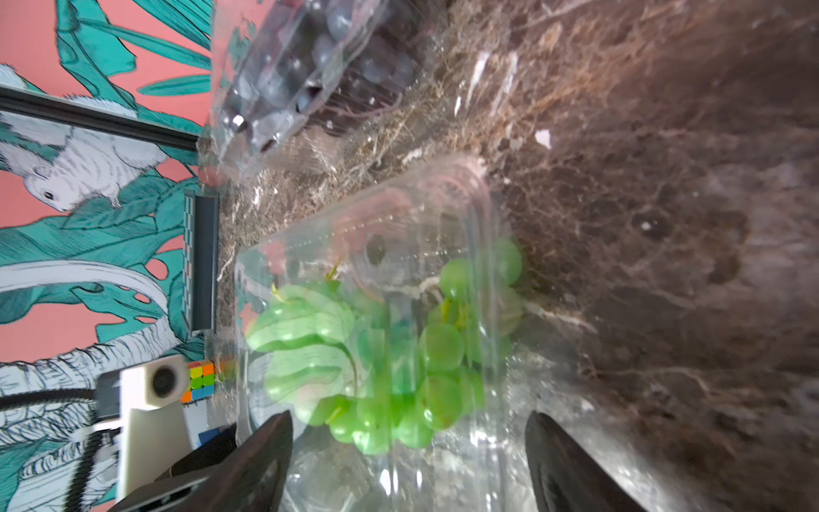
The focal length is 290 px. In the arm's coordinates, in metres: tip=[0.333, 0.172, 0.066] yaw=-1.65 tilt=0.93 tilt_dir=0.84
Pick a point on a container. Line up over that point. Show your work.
Container: at (317, 62)
Spot straight below the gripper: (491, 387)
Error right in the image ≈ -0.039 m
Error up in the image ≈ 0.127 m
Image right, in the arm's axes = (cos(yaw), sin(yaw)) = (cos(-1.65), sin(-1.65)) = (-0.079, -0.997)
Image up, in the arm's axes = (-sin(yaw), cos(yaw)) = (0.997, -0.079)
Move = error right * image right + error up * image up = -0.039 * (-0.079, -0.997) + 0.127 * (0.997, -0.079) = (0.130, 0.029) m
New position = tip + move = (0.333, 0.172) + (0.130, 0.029) = (0.463, 0.201) m
Length of the move = sqrt(0.130^2 + 0.029^2) = 0.133 m
Lined up already (within 0.02 m)? 0.133 >= 0.02, so no
